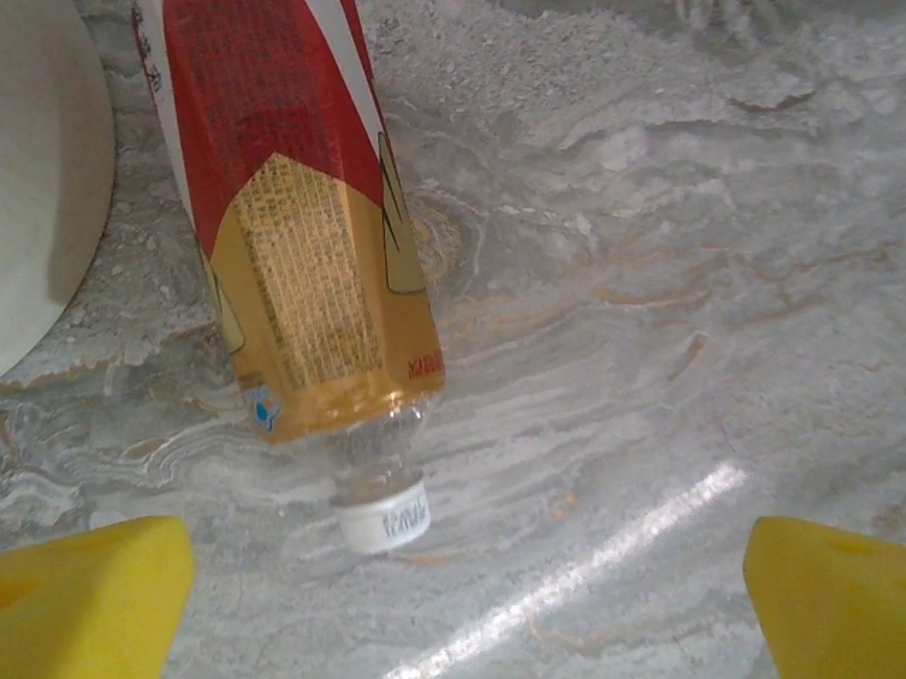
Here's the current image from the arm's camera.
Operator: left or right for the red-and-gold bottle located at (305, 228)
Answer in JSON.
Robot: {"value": "left"}
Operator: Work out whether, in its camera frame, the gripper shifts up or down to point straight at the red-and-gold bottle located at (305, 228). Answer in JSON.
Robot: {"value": "up"}
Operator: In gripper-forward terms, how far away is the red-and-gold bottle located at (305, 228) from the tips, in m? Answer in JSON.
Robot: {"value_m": 0.08}
